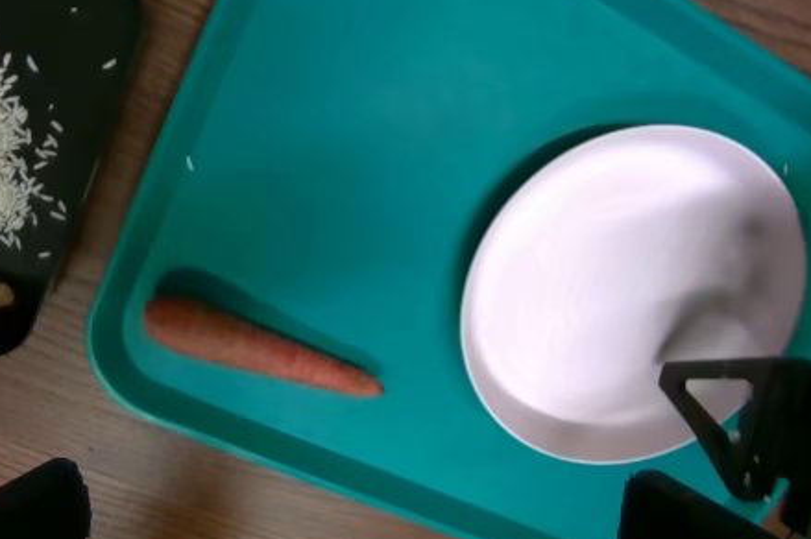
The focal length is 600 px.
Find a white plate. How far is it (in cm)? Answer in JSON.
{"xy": [640, 268], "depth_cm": 32.2}
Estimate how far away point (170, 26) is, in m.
0.272
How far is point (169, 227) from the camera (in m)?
0.296
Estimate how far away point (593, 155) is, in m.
0.295
